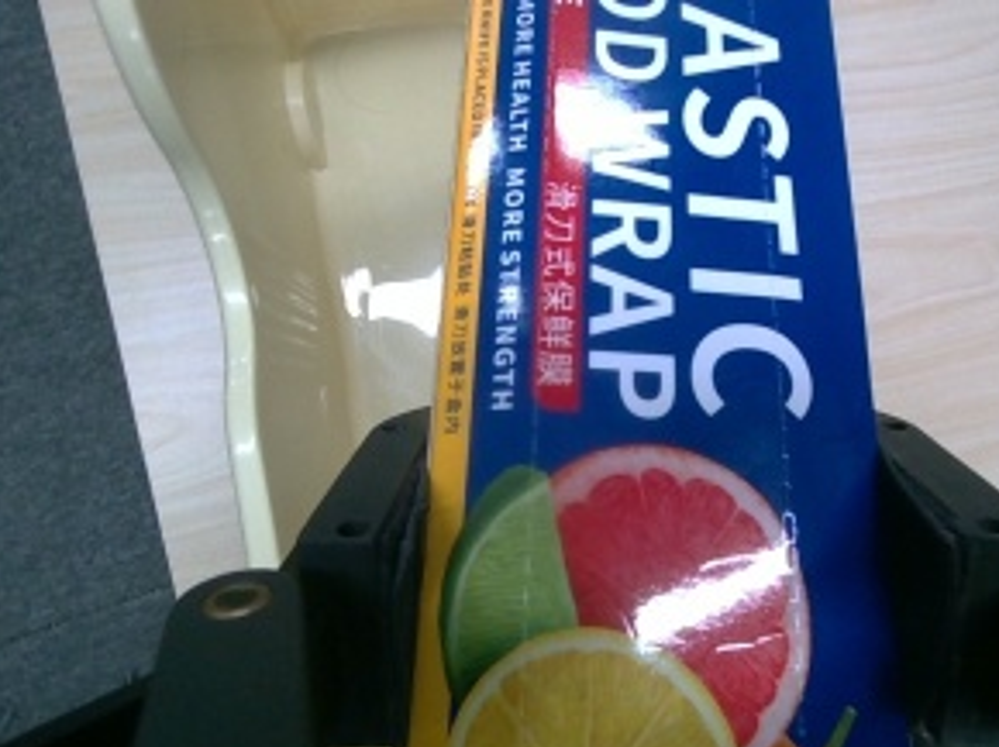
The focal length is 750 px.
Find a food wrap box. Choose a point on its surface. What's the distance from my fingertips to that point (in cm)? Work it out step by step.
Where the fingertips would meet: at (625, 463), depth: about 11.4 cm
Food wrap box: at (656, 662), depth: about 7.5 cm
Ahead = object depth - fingertip depth = 7.5 - 11.4 = -3.9 cm
Right of the fingertips: about 0.0 cm
Down from the fingertips: about 1.8 cm
Total distance = sqrt(ahead^2 + right^2 + down^2) = sqrt((-3.9)^2 + 0.0^2 + 1.8^2) = 4.3 cm
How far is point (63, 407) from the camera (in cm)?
101.5
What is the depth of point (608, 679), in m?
0.074
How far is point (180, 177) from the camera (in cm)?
22.9
